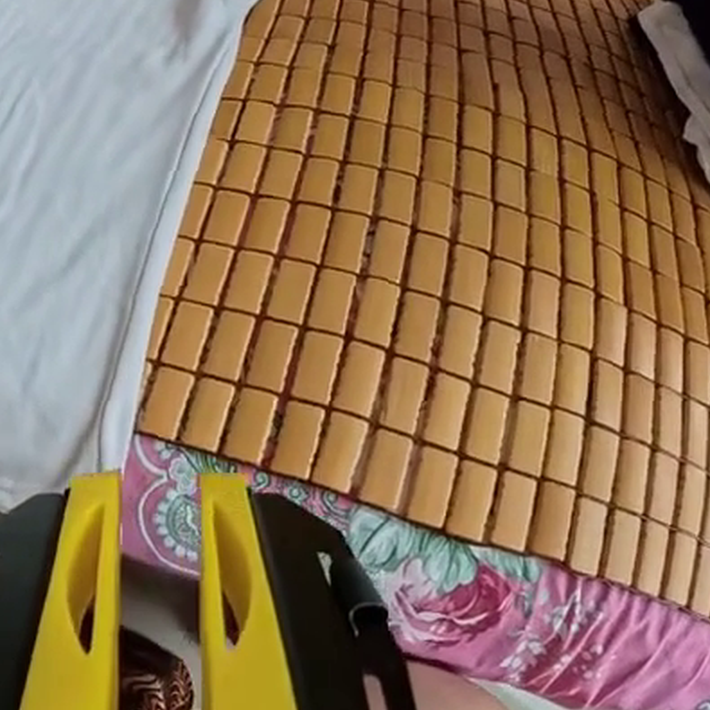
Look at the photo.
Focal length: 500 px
Is the spot at column 146, row 389 further away from the camera than the spot at column 459, row 171? Return a boolean.
False
is the camera less than 100 millimetres away from the spot at column 358, row 489
Return a boolean.
False
Could you estimate how far the spot at column 498, row 108 is from the camera? Roughly is fine.
Approx. 308 millimetres.
What is the distance between the camera and the spot at column 239, row 444? Roughly is fine.
Approx. 216 millimetres.
Let me check the distance from the spot at column 459, row 171 to the spot at column 146, row 389. Roughly is fine.
Approx. 207 millimetres.
